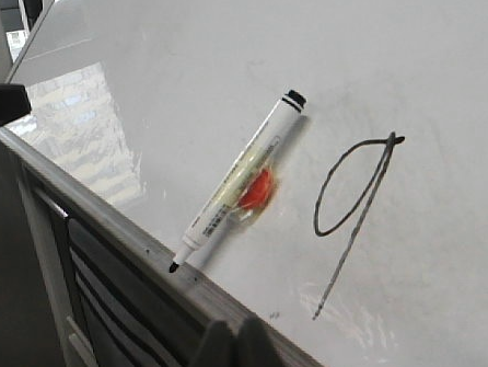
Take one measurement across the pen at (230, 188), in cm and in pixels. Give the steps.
True span ≈ 13.9 cm
Edge pixels: (170, 272), (299, 94)
Span in pixels = √((299 − 170)² + (272 − 94)²) = 220 px
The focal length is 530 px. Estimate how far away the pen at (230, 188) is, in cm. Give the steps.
Distance = focal length × true span ÷ span in pixels = 530 × 13.9 ÷ 220 = 33.5 cm
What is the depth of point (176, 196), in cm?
41.2
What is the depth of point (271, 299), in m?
0.31
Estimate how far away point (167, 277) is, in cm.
37.4
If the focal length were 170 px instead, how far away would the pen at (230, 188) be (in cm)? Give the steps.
Distance = focal length × true span ÷ span in pixels = 170 × 13.9 ÷ 220 = 10.7 cm
